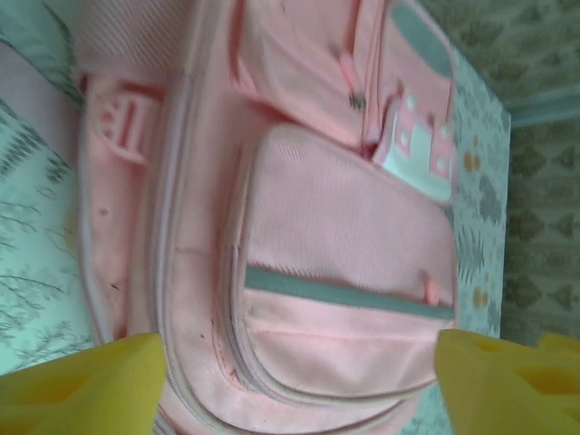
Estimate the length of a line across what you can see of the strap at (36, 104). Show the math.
Actual size ≈ 2.4 cm
Endpoints: (23, 118), (54, 87)
Size in pixels = √((54 − 23)² + (118 − 87)²) = 44 px
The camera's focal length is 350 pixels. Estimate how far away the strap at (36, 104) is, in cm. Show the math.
Distance from the camera = focal length × actual size / size in pixels = 350 × 2.4 / 44 = 19.1 cm
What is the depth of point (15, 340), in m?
0.187
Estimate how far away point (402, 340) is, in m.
0.236
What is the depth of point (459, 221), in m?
0.574
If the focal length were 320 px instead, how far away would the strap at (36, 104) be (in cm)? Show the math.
Distance from the camera = focal length × actual size / size in pixels = 320 × 2.4 / 44 = 17.5 cm
